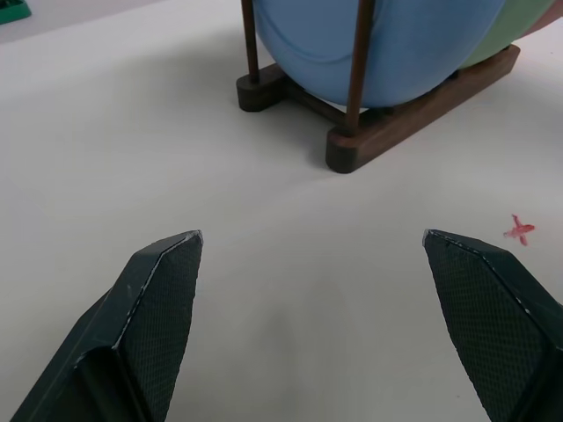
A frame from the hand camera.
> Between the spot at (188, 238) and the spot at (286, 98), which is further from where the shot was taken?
spot at (286, 98)
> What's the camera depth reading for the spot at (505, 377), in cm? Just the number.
6.7
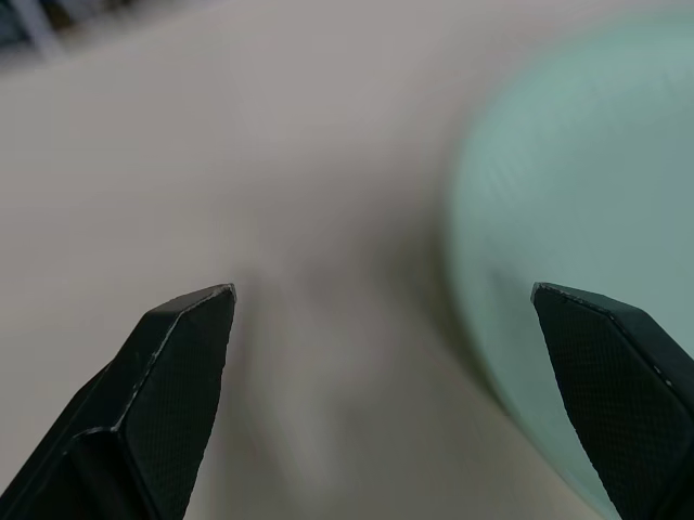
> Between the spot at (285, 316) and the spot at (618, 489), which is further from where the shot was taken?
spot at (285, 316)
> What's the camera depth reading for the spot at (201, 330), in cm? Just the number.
8.2
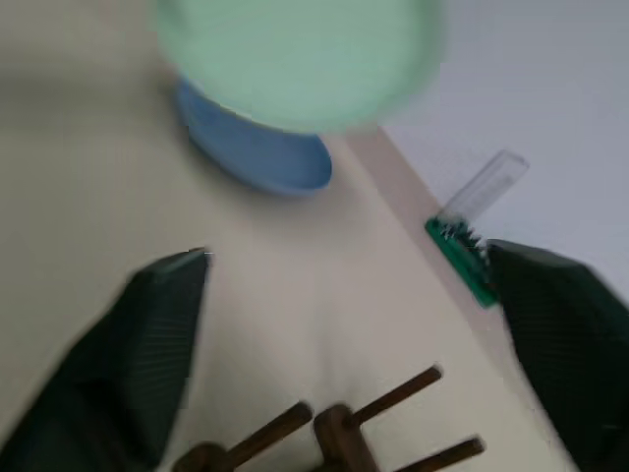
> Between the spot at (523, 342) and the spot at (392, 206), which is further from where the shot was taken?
spot at (392, 206)
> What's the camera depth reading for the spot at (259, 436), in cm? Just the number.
15.2
